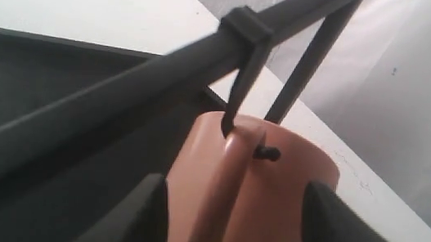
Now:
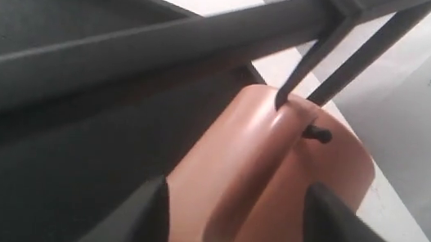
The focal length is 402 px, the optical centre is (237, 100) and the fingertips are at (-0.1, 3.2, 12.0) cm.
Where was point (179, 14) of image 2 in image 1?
[138, 58]
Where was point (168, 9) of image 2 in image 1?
[127, 56]
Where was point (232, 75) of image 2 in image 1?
[191, 103]
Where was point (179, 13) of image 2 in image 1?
[139, 57]
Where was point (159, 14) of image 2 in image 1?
[119, 62]
